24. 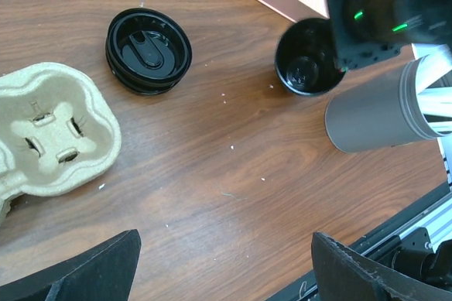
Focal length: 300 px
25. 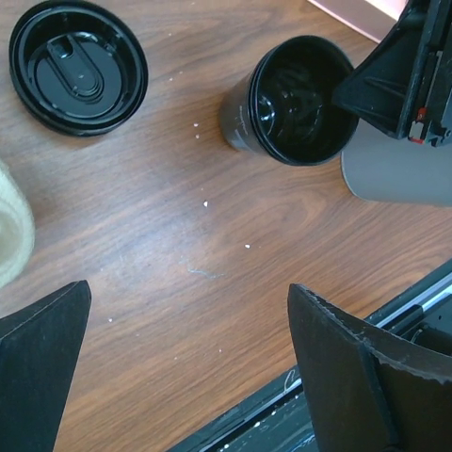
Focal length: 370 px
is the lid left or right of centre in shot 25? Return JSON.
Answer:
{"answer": "left"}
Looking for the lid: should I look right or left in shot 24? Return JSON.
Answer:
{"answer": "left"}
